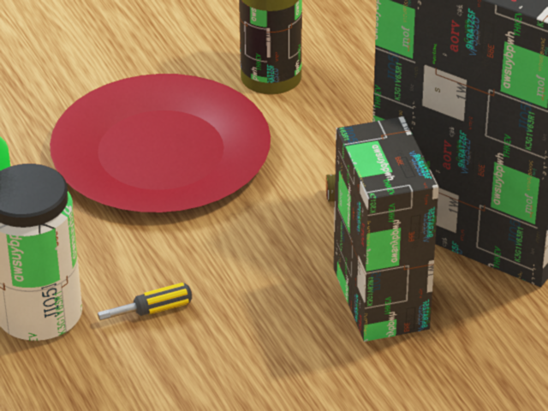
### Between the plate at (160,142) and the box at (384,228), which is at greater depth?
plate

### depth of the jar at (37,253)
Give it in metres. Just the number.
1.72

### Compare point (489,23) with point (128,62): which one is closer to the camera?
point (489,23)

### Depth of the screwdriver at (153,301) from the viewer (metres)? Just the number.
1.80

